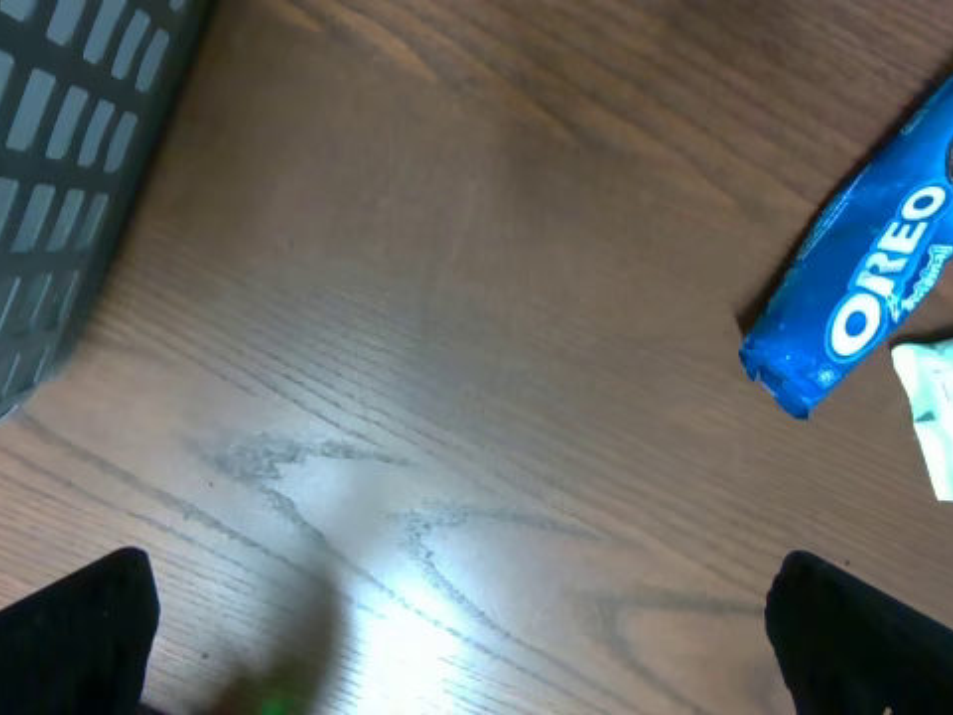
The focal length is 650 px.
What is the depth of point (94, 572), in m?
0.087
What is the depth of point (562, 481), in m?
0.342
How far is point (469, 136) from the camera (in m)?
0.318
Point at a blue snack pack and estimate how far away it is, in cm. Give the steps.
Pixel: (886, 235)
Edges: (857, 174), (950, 255)
Apparent size = √((950 − 857)² + (255 − 174)²) = 123 px
Actual size ≈ 5.5 cm
Distance = focal length × actual size ÷ apparent size = 650 × 5.5 ÷ 123 = 29.1 cm
